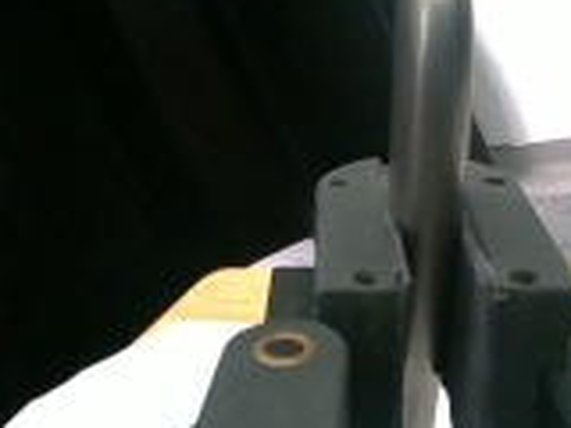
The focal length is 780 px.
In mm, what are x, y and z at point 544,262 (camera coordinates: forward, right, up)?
(81, 28, -5)

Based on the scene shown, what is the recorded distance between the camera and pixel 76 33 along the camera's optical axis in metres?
1.47

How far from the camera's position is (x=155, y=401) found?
545 millimetres

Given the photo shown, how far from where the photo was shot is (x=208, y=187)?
1659 mm

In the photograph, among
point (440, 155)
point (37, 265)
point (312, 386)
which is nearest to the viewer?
point (312, 386)

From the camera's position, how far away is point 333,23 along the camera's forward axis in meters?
1.46

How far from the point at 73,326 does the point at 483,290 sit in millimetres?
1437

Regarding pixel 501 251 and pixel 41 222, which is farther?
pixel 41 222

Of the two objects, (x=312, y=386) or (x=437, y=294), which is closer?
(x=312, y=386)

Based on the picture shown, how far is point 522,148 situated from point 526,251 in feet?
6.55

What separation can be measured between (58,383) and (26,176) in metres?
0.37

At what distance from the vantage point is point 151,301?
1561mm

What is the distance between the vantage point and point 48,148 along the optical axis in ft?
4.66

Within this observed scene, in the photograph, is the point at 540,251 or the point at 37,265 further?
the point at 37,265

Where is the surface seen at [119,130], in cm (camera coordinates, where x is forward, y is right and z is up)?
(152.8, -31.8, 16.4)

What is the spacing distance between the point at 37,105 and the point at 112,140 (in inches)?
6.33

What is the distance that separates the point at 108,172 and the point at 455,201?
146.3 cm

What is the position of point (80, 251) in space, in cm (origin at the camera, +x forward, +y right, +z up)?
(146.0, -37.2, -6.7)

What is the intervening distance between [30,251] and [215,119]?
464 mm

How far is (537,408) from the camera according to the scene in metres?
0.08

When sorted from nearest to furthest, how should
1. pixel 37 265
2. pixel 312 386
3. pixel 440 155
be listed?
1. pixel 312 386
2. pixel 440 155
3. pixel 37 265

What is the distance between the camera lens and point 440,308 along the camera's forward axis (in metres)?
0.09

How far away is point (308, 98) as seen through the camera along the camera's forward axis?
5.223ft
